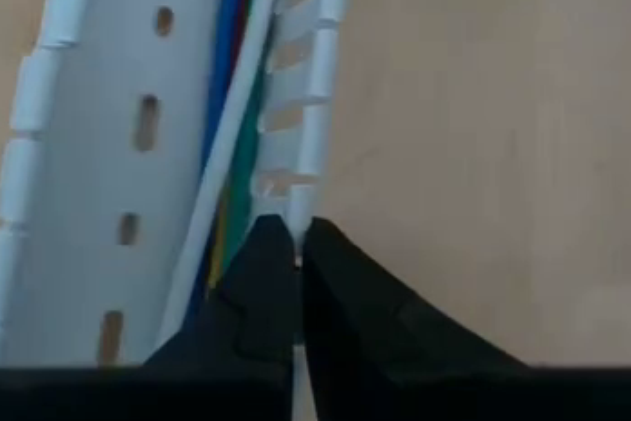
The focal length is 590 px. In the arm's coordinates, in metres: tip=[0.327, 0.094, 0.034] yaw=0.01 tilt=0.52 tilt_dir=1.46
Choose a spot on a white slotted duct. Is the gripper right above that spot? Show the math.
White slotted duct: at (140, 82)
Where the gripper would land: (283, 243)
Error right in the picture ~ -0.034 m
Error up in the picture ~ 0.037 m
Picture right, in the arm's axes = (cos(yaw), sin(yaw)) = (cos(0.01), sin(0.01)) = (1.000, 0.010)
Picture up, in the arm's axes = (-sin(yaw), cos(yaw)) = (-0.010, 1.000)
Move = error right * picture right + error up * picture up = -0.034 * (1.000, 0.010) + 0.037 * (-0.010, 1.000) = (-0.034, 0.037) m
Target = tip + move = (0.327, 0.094) + (-0.034, 0.037) = (0.293, 0.131) m
Length of the move = sqrt((-0.034)**2 + 0.037**2) = 0.050 m
Lined up (within 0.02 m)? 0.050 >= 0.02, so no
